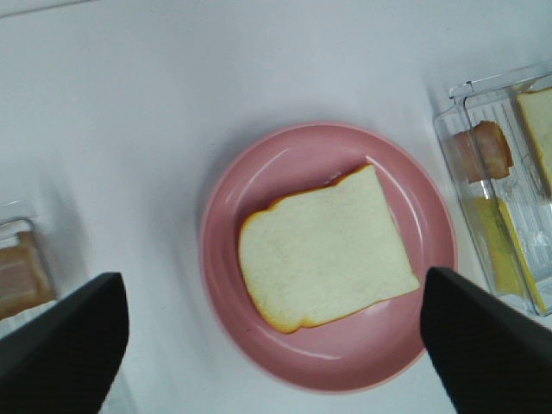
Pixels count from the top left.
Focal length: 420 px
I need the approach-axis distance from the fingertips to the bread at (323,250). Report lengths in cm. Digits only.
Answer:
19
Question for the scene: gripper goes 10 cm ahead in its facing direction — is the plate at (260,165) still beyond it? True or false?
Answer:
True.
Where does the bread at (323,250) sit, left or right, with respect to the gripper?
Answer:
right
